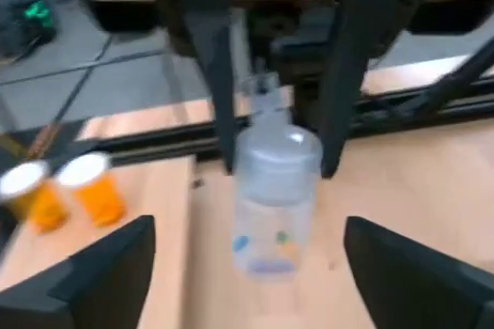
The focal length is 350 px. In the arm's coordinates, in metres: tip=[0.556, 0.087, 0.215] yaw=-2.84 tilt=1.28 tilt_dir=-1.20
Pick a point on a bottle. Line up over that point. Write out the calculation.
Bottle: at (277, 146)
Going straight down, the gripper lands: below the picture
Gap right in the picture ≈ 0.013 m
Gap up in the picture ≈ 0.026 m
Picture right, in the arm's axes = (cos(yaw), sin(yaw)) = (cos(-2.84), sin(-2.84)) = (-0.955, -0.297)
Picture up, in the arm's axes = (-sin(yaw), cos(yaw)) = (0.297, -0.955)
Move = gap right × picture right + gap up × picture up = 0.013 × (-0.955, -0.297) + 0.026 × (0.297, -0.955) = (-0.005, -0.029) m
Target = tip + move = (0.556, 0.087) + (-0.005, -0.029) = (0.551, 0.058) m
Distance to move = √((-0.005)² + (-0.029)²) = 0.029 m
Lined up before the move (within 0.02 m)? 0.029 ≥ 0.02, so no
